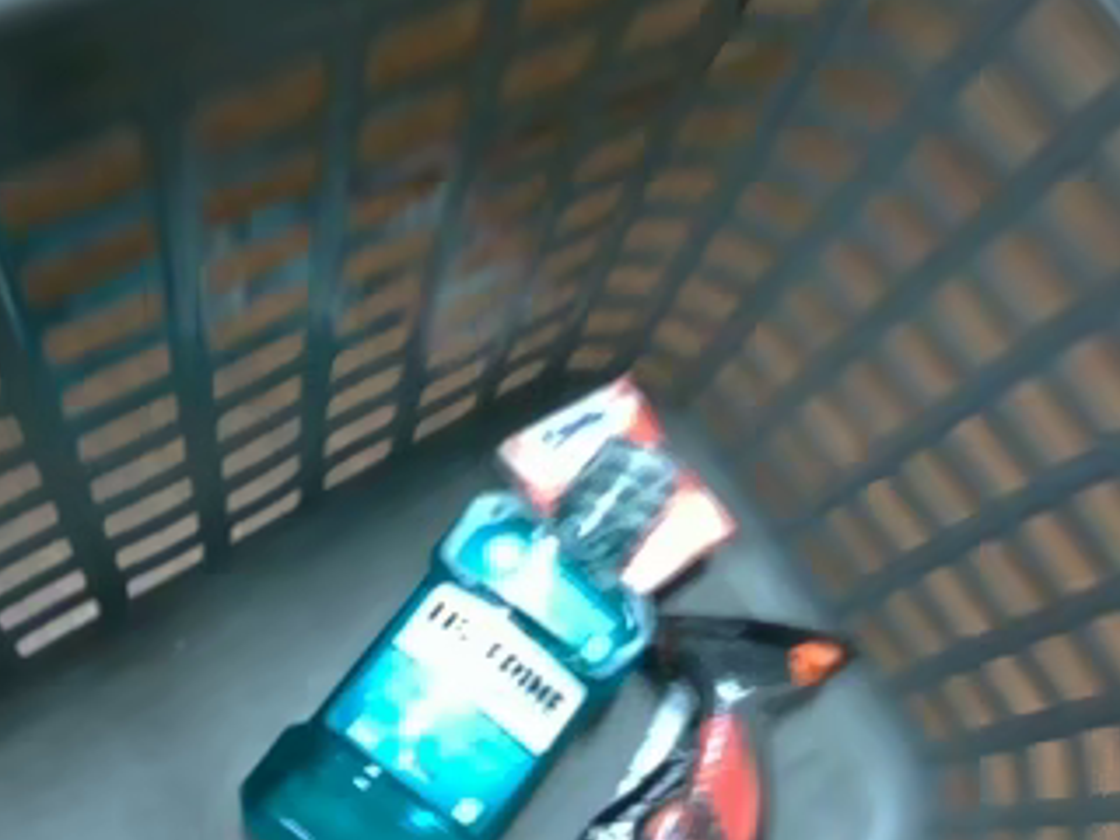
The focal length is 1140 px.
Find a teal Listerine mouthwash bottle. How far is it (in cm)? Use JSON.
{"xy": [386, 785], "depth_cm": 34.0}
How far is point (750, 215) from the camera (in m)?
0.34
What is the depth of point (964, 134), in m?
0.28
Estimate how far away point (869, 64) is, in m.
0.29
